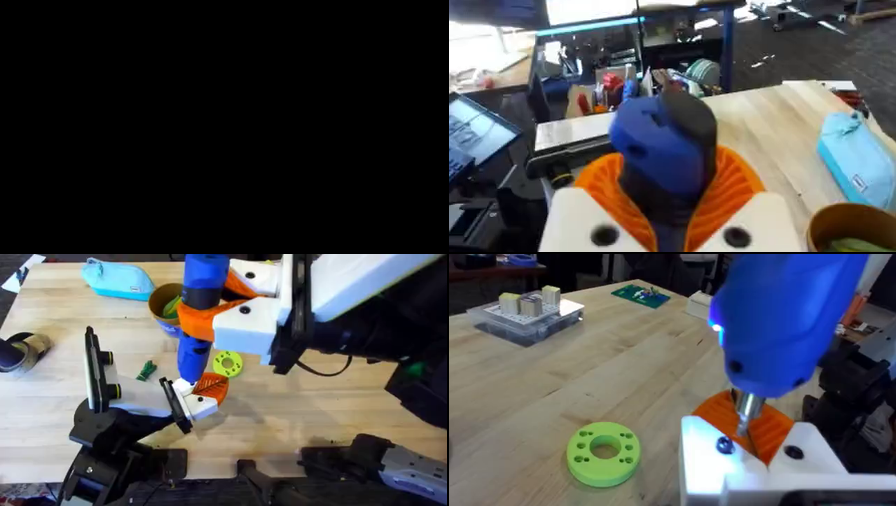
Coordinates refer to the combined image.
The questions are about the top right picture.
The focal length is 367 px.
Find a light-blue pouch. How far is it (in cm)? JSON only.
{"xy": [860, 169], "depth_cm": 67.5}
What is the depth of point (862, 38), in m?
3.470
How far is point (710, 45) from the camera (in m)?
2.138
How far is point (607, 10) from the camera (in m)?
2.155
